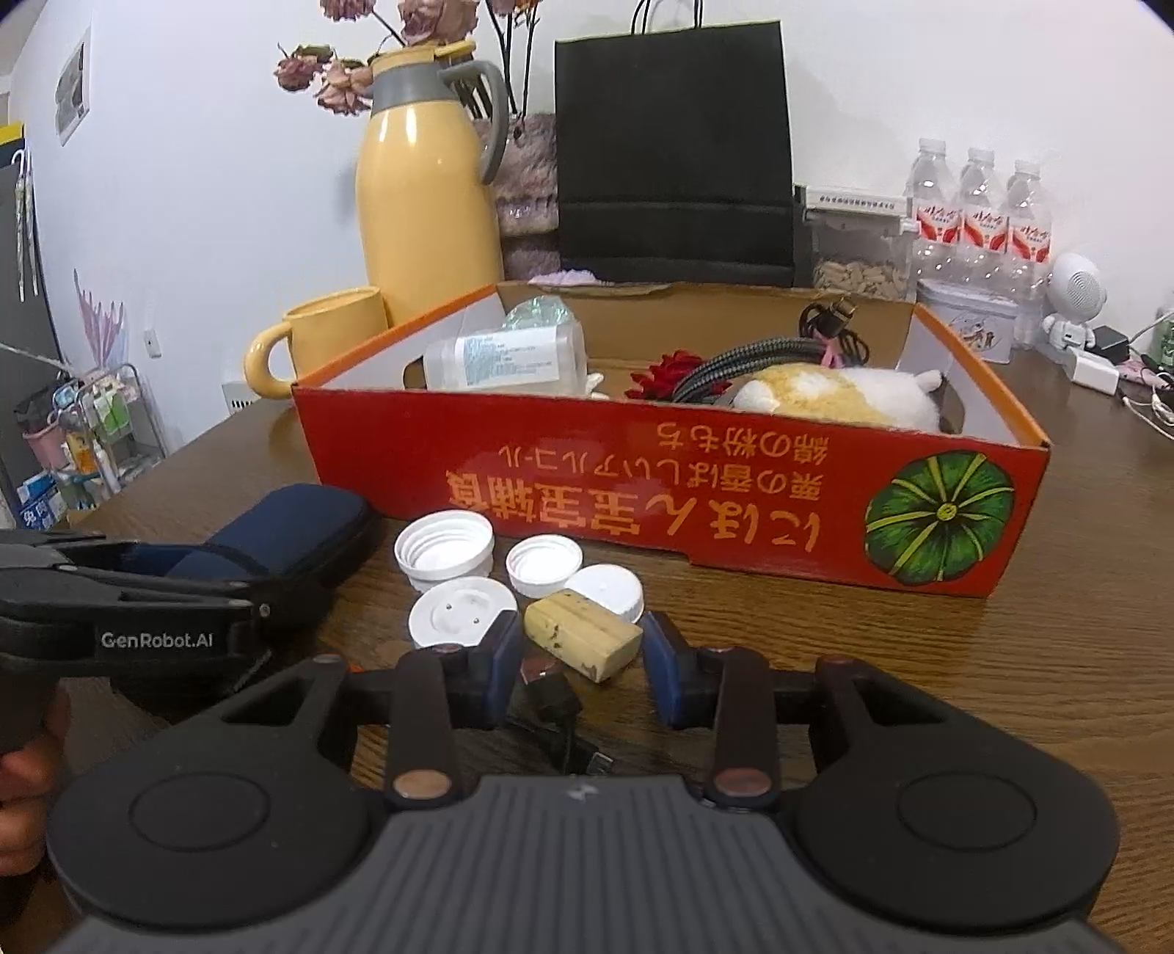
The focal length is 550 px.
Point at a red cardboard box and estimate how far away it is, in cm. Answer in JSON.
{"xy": [715, 485], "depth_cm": 18.7}
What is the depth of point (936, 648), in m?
0.162
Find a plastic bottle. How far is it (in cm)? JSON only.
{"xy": [980, 190], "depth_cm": 41.6}
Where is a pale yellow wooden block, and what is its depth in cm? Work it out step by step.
Position in the image: (572, 627)
Endpoints: (564, 662), (597, 604)
Span in the image = sqrt((597 - 564)**2 + (662 - 604)**2) = 67 px
True span ~ 2.0 cm
Distance from the camera = focal length * true span / span in the image = 550 * 2.0 / 67 = 16.4 cm
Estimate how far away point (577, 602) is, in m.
0.161
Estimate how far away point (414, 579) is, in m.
0.206
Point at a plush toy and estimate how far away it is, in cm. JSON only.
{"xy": [850, 395], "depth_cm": 21.3}
